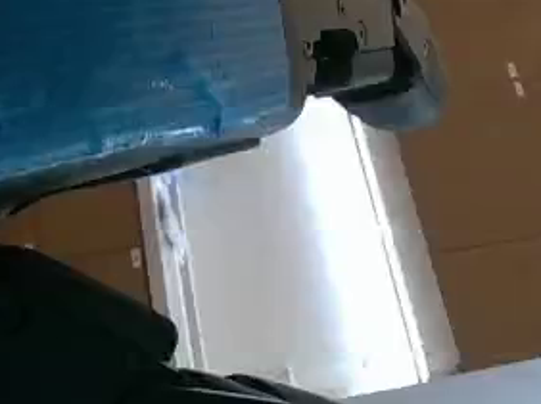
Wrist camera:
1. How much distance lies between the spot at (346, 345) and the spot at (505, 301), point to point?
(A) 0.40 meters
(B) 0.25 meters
A
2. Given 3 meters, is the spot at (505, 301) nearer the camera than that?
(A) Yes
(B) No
A
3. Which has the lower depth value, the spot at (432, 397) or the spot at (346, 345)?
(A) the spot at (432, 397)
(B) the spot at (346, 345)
A
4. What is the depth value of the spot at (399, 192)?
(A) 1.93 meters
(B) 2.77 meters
A
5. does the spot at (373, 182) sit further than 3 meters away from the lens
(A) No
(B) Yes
A
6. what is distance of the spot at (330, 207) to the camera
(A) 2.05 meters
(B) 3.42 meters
A
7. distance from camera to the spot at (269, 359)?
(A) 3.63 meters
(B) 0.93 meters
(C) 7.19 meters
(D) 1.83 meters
D
